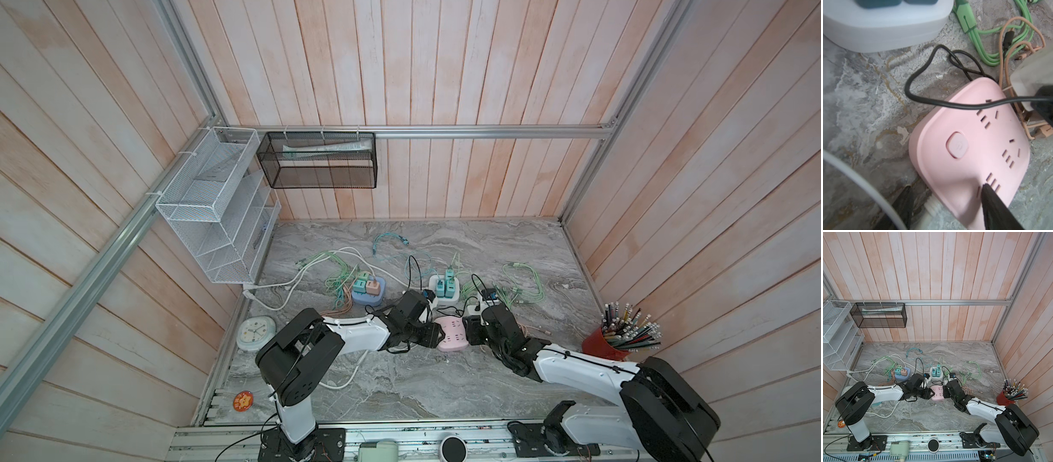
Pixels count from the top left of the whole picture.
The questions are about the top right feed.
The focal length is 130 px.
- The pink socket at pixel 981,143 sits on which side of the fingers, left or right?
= right
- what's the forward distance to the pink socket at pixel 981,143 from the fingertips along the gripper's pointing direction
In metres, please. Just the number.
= 0.021
